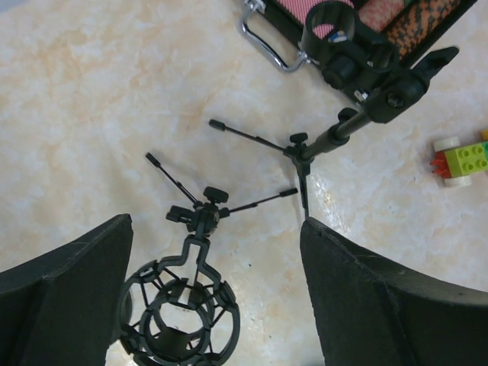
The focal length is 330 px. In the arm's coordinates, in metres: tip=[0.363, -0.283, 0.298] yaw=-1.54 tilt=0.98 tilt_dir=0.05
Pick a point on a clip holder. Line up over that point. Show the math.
Clip holder: pixel (341, 42)
Where the gripper would land: (216, 224)
Gap right in the image: about 0.070 m
Gap up in the image: about 0.098 m
Image right, in the arm's axes = (cos(yaw), sin(yaw)) = (cos(-1.54), sin(-1.54)) = (0.031, -1.000)
Image up, in the arm's axes = (-sin(yaw), cos(yaw)) = (1.000, 0.031)
Move = gap right * image right + gap up * image up = 0.070 * (0.031, -1.000) + 0.098 * (1.000, 0.031) = (0.100, -0.067) m
Target = tip + move = (0.363, -0.283) + (0.100, -0.067) = (0.463, -0.350) m
Distance to move = sqrt(0.100^2 + (-0.067)^2) = 0.120 m
Already lined up (within 0.02 m)? 0.120 >= 0.02, so no
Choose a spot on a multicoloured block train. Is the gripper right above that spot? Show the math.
Multicoloured block train: pixel (479, 155)
Where the gripper would land: (216, 224)
Gap right in the image: about 0.306 m
Gap up in the image: about 0.078 m
Image right, in the arm's axes = (cos(yaw), sin(yaw)) = (cos(-1.54), sin(-1.54)) = (0.031, -1.000)
Image up, in the arm's axes = (-sin(yaw), cos(yaw)) = (1.000, 0.031)
Move = gap right * image right + gap up * image up = 0.306 * (0.031, -1.000) + 0.078 * (1.000, 0.031) = (0.087, -0.304) m
Target = tip + move = (0.363, -0.283) + (0.087, -0.304) = (0.450, -0.587) m
Distance to move = sqrt(0.087^2 + (-0.304)^2) = 0.316 m
Lined up (within 0.02 m)? 0.316 >= 0.02, so no
